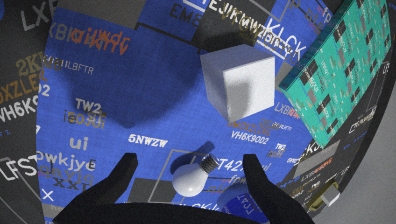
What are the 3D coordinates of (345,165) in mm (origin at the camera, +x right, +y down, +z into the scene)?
(376, 136, 401)

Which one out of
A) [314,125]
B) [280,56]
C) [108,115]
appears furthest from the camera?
[314,125]

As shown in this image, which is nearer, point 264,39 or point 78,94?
point 78,94

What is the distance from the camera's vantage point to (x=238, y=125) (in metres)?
0.18

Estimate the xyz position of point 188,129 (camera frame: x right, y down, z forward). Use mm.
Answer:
(-8, 15, 163)

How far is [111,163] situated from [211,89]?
101 millimetres

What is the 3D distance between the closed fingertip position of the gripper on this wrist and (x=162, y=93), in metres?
0.05

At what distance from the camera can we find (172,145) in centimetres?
16.5

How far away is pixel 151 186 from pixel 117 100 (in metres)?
0.10

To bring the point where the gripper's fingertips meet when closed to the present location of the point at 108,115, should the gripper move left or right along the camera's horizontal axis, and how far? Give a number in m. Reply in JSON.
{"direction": "left", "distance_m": 0.058}

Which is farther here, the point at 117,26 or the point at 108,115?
the point at 108,115

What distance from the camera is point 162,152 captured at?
16.5cm

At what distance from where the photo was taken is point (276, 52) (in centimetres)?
15.6

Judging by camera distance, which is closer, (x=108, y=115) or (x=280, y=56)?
(x=108, y=115)

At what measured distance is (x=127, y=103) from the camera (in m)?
0.13

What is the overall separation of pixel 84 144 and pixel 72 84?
48 mm

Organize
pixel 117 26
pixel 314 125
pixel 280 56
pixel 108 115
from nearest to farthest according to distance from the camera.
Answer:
pixel 117 26
pixel 108 115
pixel 280 56
pixel 314 125

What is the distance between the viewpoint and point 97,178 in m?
0.15

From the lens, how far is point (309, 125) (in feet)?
0.68

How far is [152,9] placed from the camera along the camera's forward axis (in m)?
0.11

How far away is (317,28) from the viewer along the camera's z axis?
15.9cm

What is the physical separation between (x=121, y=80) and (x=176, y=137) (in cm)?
6.5

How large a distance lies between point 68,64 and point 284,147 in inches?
9.29

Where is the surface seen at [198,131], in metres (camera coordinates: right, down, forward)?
(0.000, 0.016, 0.167)

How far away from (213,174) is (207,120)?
71 millimetres

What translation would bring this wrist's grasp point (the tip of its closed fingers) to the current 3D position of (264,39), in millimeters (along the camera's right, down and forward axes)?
(58, -87, 26)
